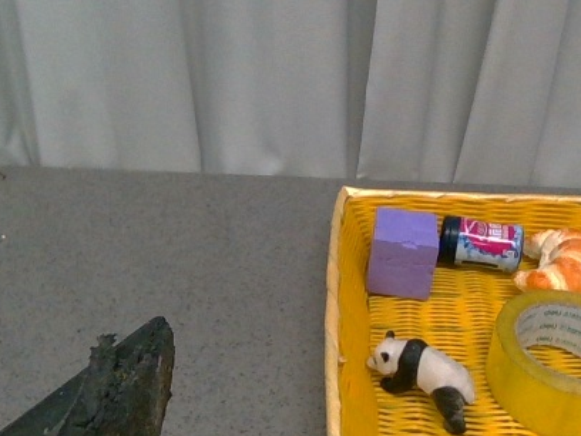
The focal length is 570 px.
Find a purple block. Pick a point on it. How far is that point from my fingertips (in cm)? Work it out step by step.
Where the fingertips would meet: at (411, 338), depth ≈ 10.2 cm
Purple block: at (406, 240), depth ≈ 49.9 cm
Forward = object depth - fingertip depth = 49.9 - 10.2 = 39.7 cm
Right of the fingertips ≈ 3.6 cm
Down from the fingertips ≈ -1.4 cm
Total distance = √(forward² + right² + down²) = √(39.7² + 3.6² + (-1.4)²) = 39.9 cm
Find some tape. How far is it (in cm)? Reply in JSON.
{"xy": [558, 405], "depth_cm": 39.3}
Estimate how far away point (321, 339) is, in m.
0.493
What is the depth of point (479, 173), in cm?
73.6
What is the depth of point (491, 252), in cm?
54.7
